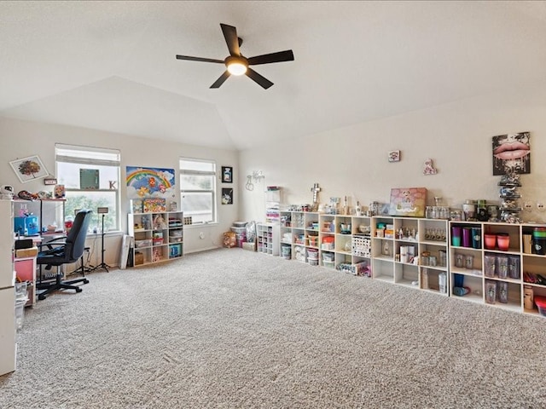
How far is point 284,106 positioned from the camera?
495 centimetres

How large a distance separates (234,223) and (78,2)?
5576 mm

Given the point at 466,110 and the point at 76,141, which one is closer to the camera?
the point at 466,110

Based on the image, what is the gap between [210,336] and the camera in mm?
2578

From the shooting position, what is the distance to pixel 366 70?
11.8 feet

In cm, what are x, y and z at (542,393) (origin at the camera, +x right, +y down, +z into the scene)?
(184, 129, 182)

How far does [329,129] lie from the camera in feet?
17.3

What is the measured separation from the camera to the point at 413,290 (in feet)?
12.5

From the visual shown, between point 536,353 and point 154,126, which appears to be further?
point 154,126

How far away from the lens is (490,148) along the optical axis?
139 inches

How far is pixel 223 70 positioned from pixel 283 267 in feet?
11.5

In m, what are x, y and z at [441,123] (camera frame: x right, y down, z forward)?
(2.48, -1.20, 3.92)

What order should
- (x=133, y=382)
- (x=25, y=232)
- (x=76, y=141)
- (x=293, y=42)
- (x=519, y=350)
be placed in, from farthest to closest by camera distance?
(x=76, y=141) → (x=25, y=232) → (x=293, y=42) → (x=519, y=350) → (x=133, y=382)

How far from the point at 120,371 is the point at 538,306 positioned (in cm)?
428

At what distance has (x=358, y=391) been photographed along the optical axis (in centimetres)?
185

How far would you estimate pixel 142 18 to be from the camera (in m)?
2.68

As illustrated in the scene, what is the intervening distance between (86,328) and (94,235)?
276 centimetres

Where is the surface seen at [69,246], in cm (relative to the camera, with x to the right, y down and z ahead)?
(-285, 59, 372)

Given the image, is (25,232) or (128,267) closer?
(25,232)

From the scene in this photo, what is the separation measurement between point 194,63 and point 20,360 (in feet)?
12.4

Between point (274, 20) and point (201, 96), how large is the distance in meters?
2.57

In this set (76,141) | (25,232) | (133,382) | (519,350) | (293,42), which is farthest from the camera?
(76,141)

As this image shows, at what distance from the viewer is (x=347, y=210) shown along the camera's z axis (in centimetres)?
496
